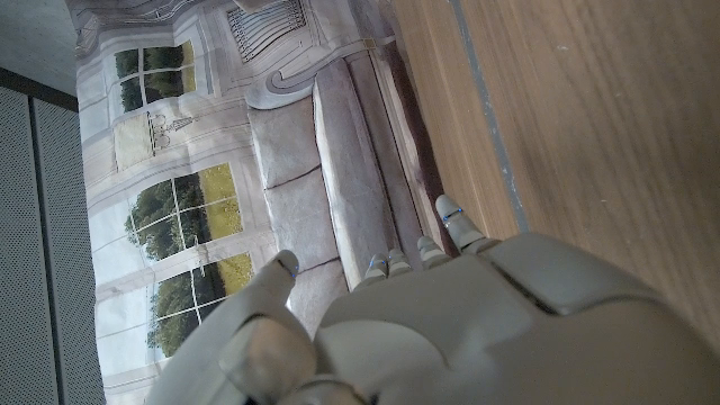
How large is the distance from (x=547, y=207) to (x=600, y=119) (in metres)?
0.076

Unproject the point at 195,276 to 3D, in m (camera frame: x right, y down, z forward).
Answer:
(-0.334, 0.129, 0.524)

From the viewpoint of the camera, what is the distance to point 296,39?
57.8 cm

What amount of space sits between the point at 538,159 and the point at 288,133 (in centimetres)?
49.5

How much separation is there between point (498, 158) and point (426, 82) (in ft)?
0.815

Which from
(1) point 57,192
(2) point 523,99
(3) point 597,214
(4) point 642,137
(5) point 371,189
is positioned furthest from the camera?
(1) point 57,192

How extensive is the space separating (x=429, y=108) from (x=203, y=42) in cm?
60.3

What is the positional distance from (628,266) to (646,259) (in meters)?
0.011

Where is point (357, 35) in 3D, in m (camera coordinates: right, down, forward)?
(0.005, -0.351, 0.550)

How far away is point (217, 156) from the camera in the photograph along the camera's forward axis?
1.865 ft

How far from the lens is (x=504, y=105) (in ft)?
0.701

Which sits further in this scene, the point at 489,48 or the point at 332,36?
the point at 332,36

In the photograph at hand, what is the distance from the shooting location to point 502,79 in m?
0.207

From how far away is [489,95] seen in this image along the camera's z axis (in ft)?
0.768

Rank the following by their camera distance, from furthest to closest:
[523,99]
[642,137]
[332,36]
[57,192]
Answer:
[57,192]
[332,36]
[523,99]
[642,137]

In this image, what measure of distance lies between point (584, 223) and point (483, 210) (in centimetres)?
16.6

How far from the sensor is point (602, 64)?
0.121 meters

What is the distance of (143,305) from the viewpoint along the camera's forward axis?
21.69 inches

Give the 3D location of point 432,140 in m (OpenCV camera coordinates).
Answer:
(0.152, -0.124, 0.488)

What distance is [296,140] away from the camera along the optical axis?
1.847 ft

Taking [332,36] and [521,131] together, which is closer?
[521,131]

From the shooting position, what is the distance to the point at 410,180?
49.7 centimetres

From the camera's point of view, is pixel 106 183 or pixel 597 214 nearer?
pixel 597 214
